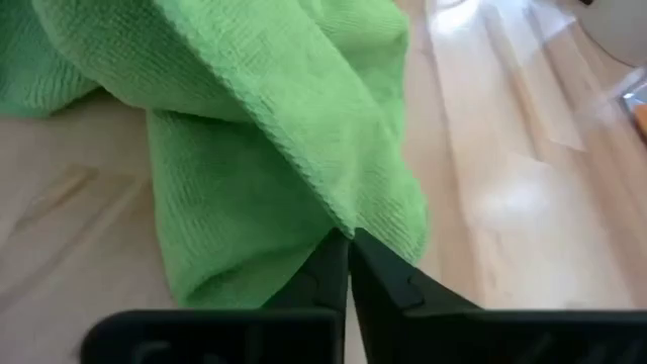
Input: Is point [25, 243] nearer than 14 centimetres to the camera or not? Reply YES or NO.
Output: YES
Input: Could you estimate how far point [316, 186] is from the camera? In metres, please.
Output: 0.091 metres
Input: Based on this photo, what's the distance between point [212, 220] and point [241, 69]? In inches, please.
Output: 2.0 inches
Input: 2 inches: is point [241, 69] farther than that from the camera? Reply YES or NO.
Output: YES
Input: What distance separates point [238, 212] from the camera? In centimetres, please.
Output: 11.4 centimetres
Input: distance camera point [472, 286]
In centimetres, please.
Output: 15.2 centimetres
